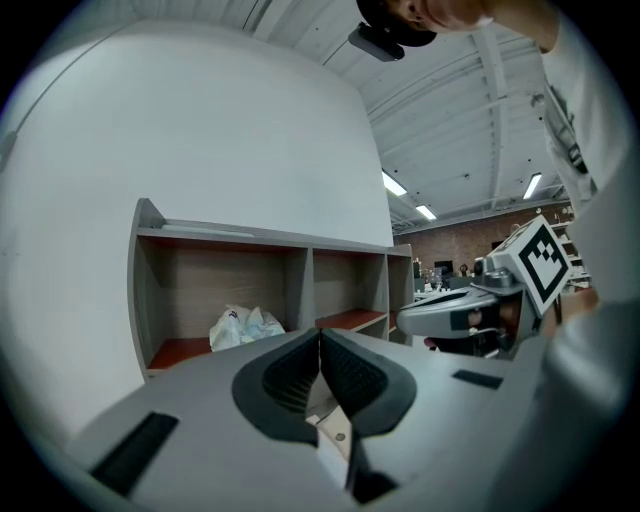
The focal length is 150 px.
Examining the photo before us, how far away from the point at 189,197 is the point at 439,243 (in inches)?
213.81

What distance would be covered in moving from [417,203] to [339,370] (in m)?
4.424

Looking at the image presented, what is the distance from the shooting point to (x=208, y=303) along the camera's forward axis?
0.955 ft

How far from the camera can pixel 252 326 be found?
0.839 feet

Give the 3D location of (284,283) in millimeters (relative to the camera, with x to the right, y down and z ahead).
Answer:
(-96, 80, 405)

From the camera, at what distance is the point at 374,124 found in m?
1.406

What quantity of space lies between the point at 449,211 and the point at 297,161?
510.9cm

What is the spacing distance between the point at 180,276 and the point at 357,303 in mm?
575

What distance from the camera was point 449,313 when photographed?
106 millimetres

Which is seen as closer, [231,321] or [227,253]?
[231,321]

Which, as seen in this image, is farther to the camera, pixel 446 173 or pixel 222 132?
pixel 446 173

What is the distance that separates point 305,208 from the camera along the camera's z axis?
48.6 cm

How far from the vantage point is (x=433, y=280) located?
2219 millimetres

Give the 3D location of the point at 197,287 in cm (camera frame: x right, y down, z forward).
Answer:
(-27.4, 7.4, 28.2)

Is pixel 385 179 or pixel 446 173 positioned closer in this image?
pixel 385 179

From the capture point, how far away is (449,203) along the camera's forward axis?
10.410ft

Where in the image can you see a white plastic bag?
(241,325)

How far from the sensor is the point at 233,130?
0.357m
